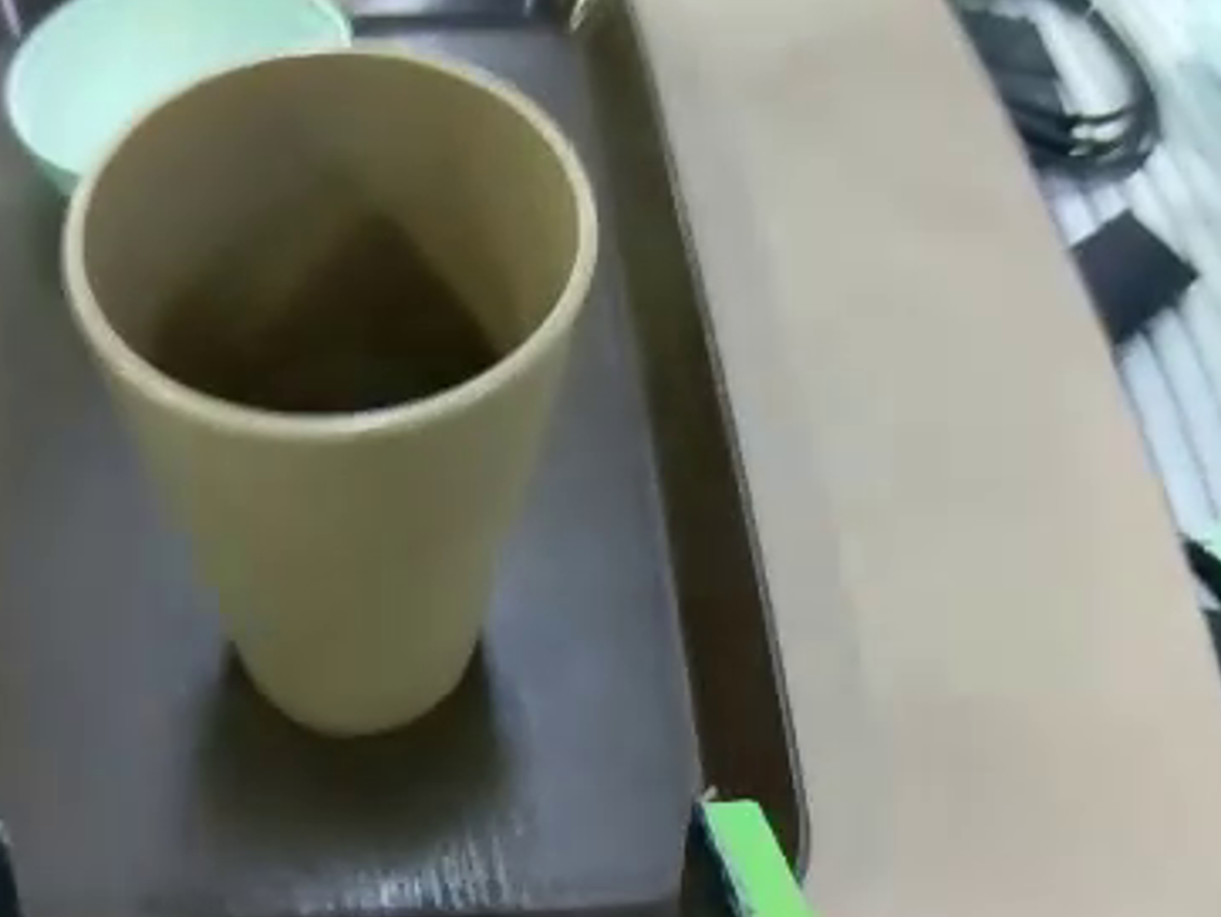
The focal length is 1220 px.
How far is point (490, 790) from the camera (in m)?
0.311
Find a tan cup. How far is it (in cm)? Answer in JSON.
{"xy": [332, 261], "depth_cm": 26.2}
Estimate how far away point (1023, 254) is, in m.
0.420
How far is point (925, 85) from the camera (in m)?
0.469
